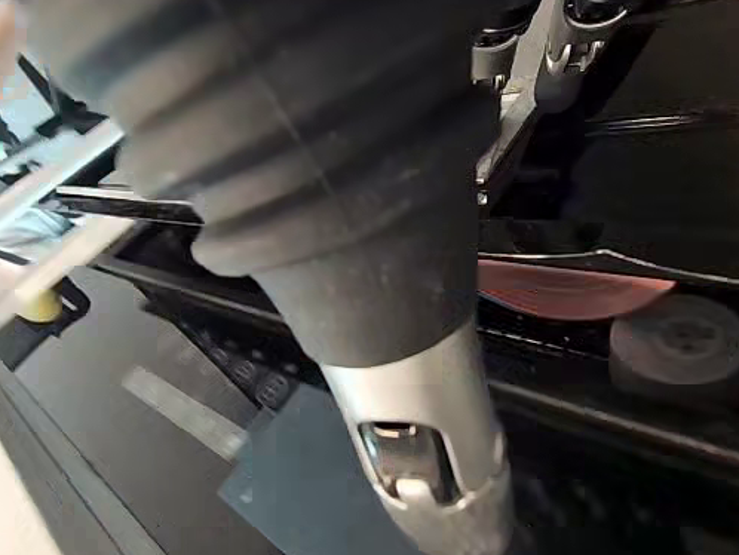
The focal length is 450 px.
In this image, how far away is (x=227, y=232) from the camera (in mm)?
71

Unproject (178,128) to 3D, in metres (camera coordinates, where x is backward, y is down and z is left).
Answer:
(-0.062, -0.021, 0.027)

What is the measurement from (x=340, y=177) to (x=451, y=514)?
7.7 cm

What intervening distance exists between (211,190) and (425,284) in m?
0.04

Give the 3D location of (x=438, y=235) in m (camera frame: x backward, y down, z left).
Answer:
(-0.074, -0.007, -0.011)

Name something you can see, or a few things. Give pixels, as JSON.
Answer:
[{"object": "cup", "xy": [561, 291]}]

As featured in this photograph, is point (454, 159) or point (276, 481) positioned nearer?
point (454, 159)

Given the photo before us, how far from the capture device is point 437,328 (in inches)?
3.19

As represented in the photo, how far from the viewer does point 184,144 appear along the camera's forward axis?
0.06 meters

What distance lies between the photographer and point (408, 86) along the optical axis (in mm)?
64

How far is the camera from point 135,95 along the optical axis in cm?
6.1

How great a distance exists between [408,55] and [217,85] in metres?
0.03

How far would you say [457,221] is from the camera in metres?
0.08

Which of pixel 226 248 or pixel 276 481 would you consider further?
pixel 276 481

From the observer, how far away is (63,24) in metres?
0.06

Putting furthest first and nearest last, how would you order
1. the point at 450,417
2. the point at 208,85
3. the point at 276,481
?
the point at 276,481 > the point at 450,417 > the point at 208,85

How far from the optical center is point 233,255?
73 millimetres
